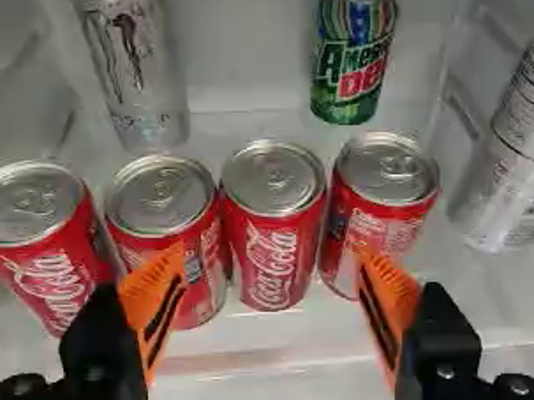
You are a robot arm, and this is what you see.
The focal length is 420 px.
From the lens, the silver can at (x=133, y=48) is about 0.293 m away.
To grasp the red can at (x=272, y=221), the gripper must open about 0.051 m.
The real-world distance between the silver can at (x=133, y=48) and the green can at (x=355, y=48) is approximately 0.171 m.
